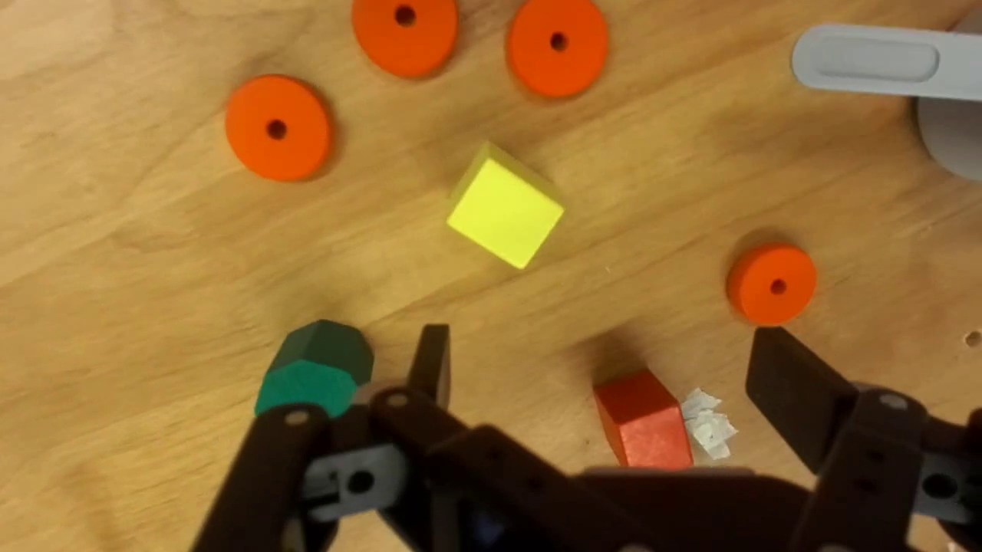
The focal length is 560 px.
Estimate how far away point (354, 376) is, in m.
0.204
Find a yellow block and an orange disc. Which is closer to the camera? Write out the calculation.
Yellow block: at (505, 208), depth ~ 19.9 cm
Orange disc: at (756, 285), depth ~ 24.3 cm
Comparison: 19.9 < 24.3
Closer to the camera: yellow block
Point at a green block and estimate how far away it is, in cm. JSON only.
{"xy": [315, 367], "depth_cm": 19.7}
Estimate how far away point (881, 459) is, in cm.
9.0
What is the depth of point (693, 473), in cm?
9.6
